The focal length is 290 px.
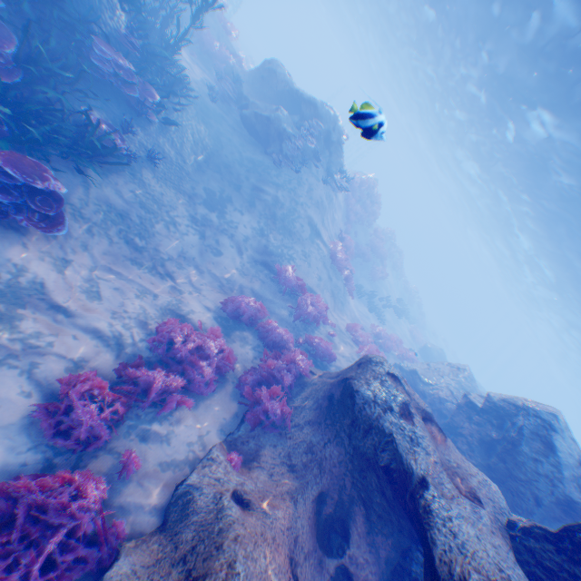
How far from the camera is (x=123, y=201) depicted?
27.4ft

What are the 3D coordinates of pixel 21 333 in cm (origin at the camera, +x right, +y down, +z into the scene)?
(-496, 79, 535)

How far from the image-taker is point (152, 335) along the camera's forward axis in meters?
7.20

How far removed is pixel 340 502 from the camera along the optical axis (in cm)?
593

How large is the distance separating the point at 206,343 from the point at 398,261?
29861 millimetres

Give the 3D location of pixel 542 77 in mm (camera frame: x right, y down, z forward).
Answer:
(11409, -9641, 13156)

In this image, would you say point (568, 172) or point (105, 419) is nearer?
point (105, 419)

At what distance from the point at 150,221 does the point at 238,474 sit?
7.40m

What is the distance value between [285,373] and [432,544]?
4701 millimetres

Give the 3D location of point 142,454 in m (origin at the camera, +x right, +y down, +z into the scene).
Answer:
(-2.68, 2.96, 5.25)

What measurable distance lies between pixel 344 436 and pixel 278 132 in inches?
538

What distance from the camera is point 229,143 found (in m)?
13.4

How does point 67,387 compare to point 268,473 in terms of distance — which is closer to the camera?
point 67,387

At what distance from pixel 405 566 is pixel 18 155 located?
10.5m

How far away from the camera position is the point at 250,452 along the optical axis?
6.36 m

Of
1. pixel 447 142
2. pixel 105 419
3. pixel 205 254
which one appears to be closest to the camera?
pixel 105 419

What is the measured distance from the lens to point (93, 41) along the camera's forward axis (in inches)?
317

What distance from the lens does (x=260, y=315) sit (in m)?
9.95

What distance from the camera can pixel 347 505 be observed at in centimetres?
589

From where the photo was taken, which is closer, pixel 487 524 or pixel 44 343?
pixel 487 524

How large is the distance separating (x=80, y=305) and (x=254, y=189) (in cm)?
882

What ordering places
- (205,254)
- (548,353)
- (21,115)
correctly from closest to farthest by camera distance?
(21,115) → (205,254) → (548,353)

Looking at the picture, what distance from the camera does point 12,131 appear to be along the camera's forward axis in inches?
241
